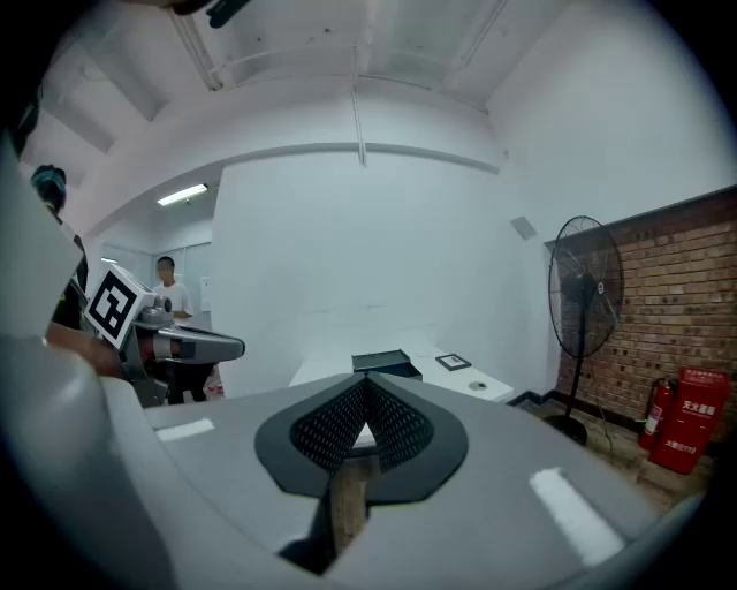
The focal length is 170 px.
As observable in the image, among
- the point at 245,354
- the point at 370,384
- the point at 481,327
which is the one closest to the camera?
the point at 370,384

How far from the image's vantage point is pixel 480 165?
3.787 ft

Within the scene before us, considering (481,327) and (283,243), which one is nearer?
(283,243)

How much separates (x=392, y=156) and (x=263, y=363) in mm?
1617

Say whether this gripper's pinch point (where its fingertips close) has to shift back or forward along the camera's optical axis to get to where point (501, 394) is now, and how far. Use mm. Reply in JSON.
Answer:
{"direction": "forward", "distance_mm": 327}

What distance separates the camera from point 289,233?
0.953 meters

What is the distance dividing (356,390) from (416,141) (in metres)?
1.550

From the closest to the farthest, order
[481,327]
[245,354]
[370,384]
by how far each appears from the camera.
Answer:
[370,384]
[245,354]
[481,327]

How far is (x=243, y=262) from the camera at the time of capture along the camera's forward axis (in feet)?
2.984

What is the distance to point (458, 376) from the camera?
61.9 cm

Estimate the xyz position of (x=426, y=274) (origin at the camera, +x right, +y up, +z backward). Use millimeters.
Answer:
(357, 102, -1050)

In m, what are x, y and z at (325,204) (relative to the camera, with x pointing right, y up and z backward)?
(-0.270, 0.532, -0.986)

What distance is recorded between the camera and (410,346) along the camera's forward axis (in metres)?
1.012

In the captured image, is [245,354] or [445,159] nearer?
[245,354]

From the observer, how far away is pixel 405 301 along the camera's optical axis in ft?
3.360

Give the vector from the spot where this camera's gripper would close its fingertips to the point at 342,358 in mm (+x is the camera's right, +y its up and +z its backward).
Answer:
(-147, -338, -851)

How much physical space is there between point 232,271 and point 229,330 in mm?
359

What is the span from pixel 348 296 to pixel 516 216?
1.555 metres

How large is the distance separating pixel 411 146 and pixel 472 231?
75.9cm

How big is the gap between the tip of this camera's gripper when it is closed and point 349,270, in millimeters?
906

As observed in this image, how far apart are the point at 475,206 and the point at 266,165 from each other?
154.9 centimetres

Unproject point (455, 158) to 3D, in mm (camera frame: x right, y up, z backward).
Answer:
(691, 1066, -1111)

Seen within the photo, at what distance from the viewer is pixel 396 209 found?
104.6 cm

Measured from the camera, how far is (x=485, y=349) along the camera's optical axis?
42.73 inches

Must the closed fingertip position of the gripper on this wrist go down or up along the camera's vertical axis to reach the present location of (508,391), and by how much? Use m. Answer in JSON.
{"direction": "down", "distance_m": 0.279}

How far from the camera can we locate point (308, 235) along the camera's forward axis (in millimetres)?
967

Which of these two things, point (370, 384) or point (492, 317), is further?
point (492, 317)
